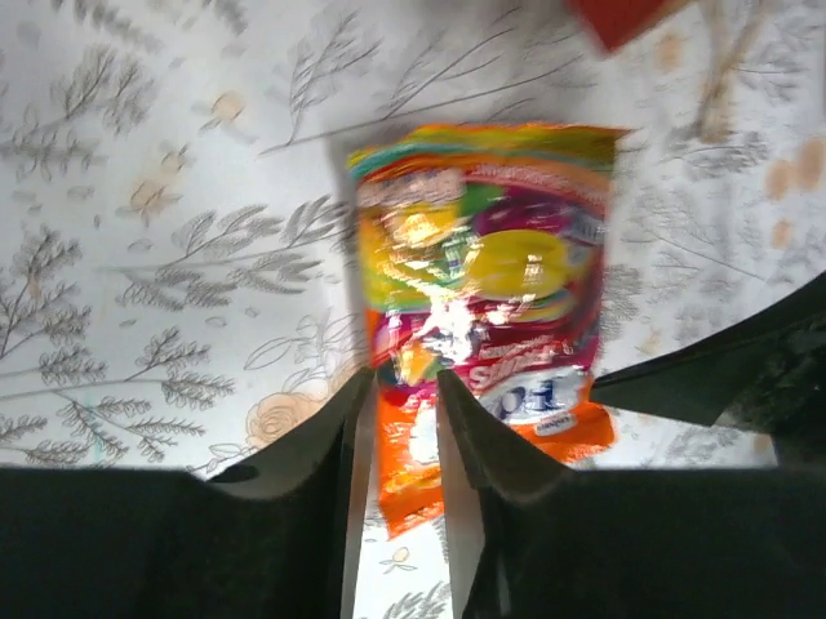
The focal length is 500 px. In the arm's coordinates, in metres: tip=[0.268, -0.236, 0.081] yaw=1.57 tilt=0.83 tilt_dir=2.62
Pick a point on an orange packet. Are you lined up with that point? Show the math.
Orange packet: pixel (413, 466)
Going straight down, the gripper lands at: (325, 333)
Offset right in the image ≈ 0.034 m
Offset up in the image ≈ -0.062 m
Image right, in the arm's axes = (cos(yaw), sin(yaw)) = (cos(1.57), sin(1.57)) = (0.001, 1.000)
Image up, in the arm's axes = (-sin(yaw), cos(yaw)) = (-1.000, 0.001)
Move = offset right * image right + offset up * image up = 0.034 * (0.001, 1.000) + (-0.062) * (-1.000, 0.001) = (0.062, 0.034) m
New position = tip + move = (0.268, -0.236) + (0.062, 0.034) = (0.330, -0.202) m
Distance to move = sqrt(0.062^2 + 0.034^2) = 0.071 m
Lined up (within 0.02 m)? 0.071 >= 0.02, so no
